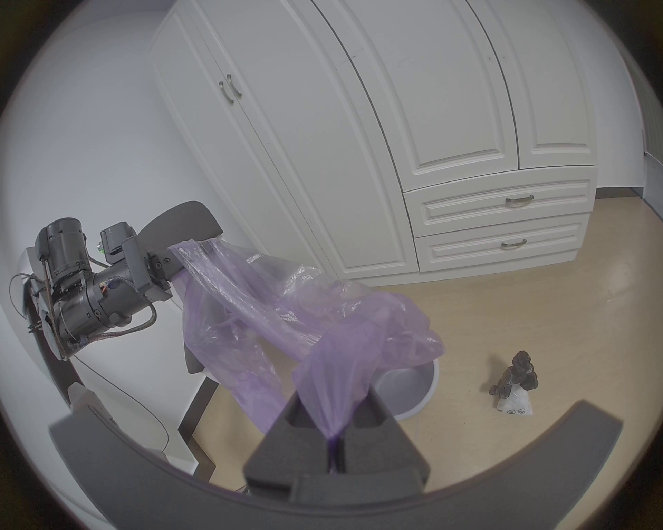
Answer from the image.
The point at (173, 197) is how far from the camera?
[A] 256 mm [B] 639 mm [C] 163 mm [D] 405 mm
[B] 639 mm
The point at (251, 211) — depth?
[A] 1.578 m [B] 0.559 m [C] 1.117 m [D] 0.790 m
[D] 0.790 m
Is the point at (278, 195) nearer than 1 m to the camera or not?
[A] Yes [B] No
[A] Yes
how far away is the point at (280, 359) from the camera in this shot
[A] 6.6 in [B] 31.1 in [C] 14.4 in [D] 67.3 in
[B] 31.1 in
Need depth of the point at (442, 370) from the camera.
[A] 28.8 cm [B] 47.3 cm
[B] 47.3 cm
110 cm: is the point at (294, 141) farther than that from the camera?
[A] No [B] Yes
[A] No
